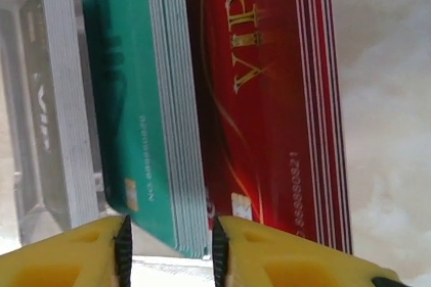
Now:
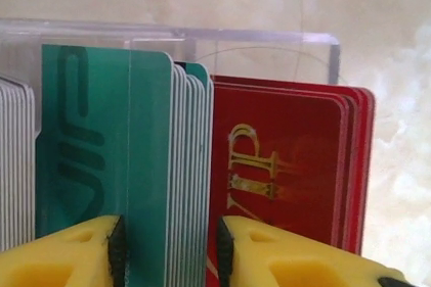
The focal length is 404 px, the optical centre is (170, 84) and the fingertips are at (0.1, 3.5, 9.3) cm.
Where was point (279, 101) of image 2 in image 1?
out of view
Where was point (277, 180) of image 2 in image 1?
[259, 27]
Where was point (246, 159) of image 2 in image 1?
[238, 19]
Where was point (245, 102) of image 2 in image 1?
out of view
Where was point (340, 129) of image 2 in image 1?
out of view
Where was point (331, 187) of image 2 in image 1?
[295, 18]
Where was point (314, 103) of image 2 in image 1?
out of view
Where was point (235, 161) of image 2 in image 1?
[232, 23]
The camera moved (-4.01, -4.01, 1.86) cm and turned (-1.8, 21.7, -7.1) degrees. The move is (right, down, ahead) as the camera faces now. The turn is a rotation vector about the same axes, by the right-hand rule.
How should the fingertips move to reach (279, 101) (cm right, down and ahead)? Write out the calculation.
Match in image 1: out of view, so can't triangulate
Estimated depth ≈ 8.9 cm
Right of the camera = (x - centre x) · depth / focal length = (279 - 170) · 8.9 / 404 = 2.4 cm
Down from the camera = (y - centre y) · depth / focal length = (101 - 84) · 8.9 / 404 = 0.4 cm
Offset = (right, down, depth) - fingertips = (2.4, 0.4, 8.9) - (0.1, 3.5, 9.3) = (2.3, -3.1, -0.4) cm
Between the fingers? no
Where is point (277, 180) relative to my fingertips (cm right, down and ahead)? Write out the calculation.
Match in image 1: (259, 27)
Lens distortion: small
With the camera's turn undone = (259, 27) rotated by (1.8, -21.7, 7.1) degrees = (112, 17)
Parallax in x = 112 - 277 = -165 px
Pixels from centre = 112 - 170 = -58 px
Depth = (focal length · move right - pixels from centre · move ahead) / parallax = (404 · (-4.01) - (-58) · 1.86) / (-165) = (-1620.04 - (-107.88)) / (-165) = -1512.16 / (-165) = 9.2 cm
Right of the camera = (x - centre x) · depth / focal length = (277 - 170) · 9.2 / 404 = 2.4 cm
Down from the camera = (y - centre y) · depth / focal length = (180 - 84) · 9.2 / 404 = 2.2 cm
Offset = (right, down, depth) - fingertips = (2.4, 2.2, 9.2) - (0.1, 3.5, 9.3) = (2.3, -1.3, -0.1) cm
Between the fingers? maybe
